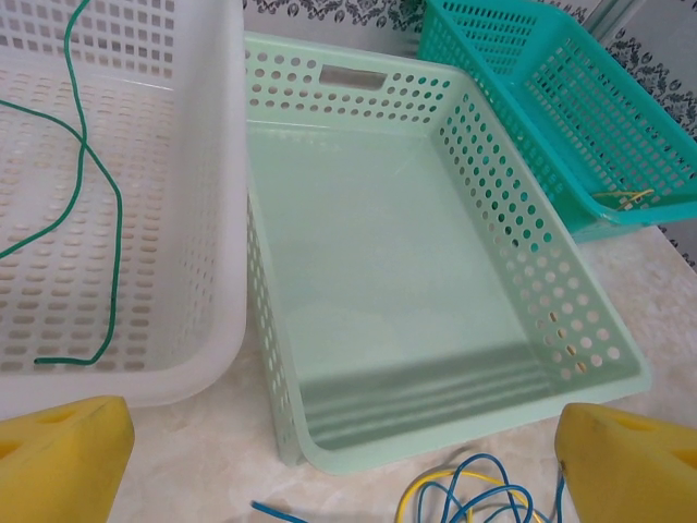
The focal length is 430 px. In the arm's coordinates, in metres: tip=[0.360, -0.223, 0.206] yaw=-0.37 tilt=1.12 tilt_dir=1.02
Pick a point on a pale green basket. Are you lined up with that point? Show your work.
Pale green basket: pixel (433, 315)
Spot straight below the gripper: (225, 515)
Gap right in the image ≈ 0.146 m
Gap up in the image ≈ 0.152 m
Image right, in the arm's axes = (cos(yaw), sin(yaw)) = (cos(-0.37), sin(-0.37)) = (0.932, -0.362)
Image up, in the arm's axes = (-sin(yaw), cos(yaw)) = (0.362, 0.932)
Move = gap right × image right + gap up × image up = 0.146 × (0.932, -0.362) + 0.152 × (0.362, 0.932) = (0.191, 0.089) m
New position = tip + move = (0.360, -0.223) + (0.191, 0.089) = (0.551, -0.134) m
Length of the move = √(0.191² + 0.089²) = 0.211 m
Lined up (within 0.02 m)? 0.211 ≥ 0.02, so no
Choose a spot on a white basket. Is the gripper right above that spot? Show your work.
White basket: pixel (160, 65)
Spot straight below the gripper: (225, 515)
Gap right in the image ≈ -0.118 m
Gap up in the image ≈ 0.337 m
Image right, in the arm's axes = (cos(yaw), sin(yaw)) = (cos(-0.37), sin(-0.37)) = (0.932, -0.362)
Image up, in the arm's axes = (-sin(yaw), cos(yaw)) = (0.362, 0.932)
Move = gap right × image right + gap up × image up = -0.118 × (0.932, -0.362) + 0.337 × (0.362, 0.932) = (0.012, 0.357) m
New position = tip + move = (0.360, -0.223) + (0.012, 0.357) = (0.372, 0.134) m
Length of the move = √(0.012² + 0.357²) = 0.357 m
Lined up (within 0.02 m)? 0.357 ≥ 0.02, so no
